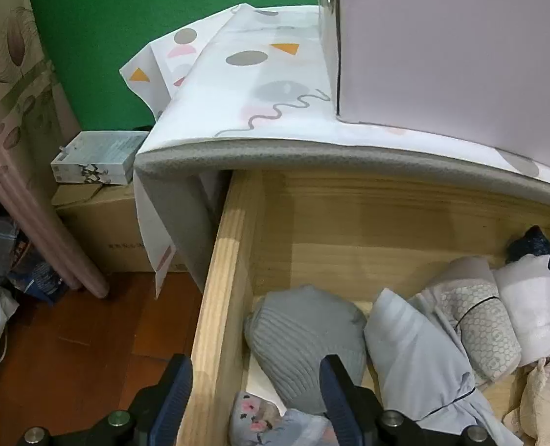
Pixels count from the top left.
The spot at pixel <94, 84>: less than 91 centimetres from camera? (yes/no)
Yes

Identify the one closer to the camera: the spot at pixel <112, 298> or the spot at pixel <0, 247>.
The spot at pixel <0, 247>

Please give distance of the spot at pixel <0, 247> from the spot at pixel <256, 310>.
About 60.3 centimetres

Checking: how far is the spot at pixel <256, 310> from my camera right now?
About 19.4 centimetres

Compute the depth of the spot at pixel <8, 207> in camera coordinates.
About 37.7 centimetres

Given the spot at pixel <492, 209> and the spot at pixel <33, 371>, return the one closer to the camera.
The spot at pixel <492, 209>

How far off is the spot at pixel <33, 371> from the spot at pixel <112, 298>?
About 29.9 centimetres

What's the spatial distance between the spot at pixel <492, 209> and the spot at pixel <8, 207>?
About 72.0 centimetres

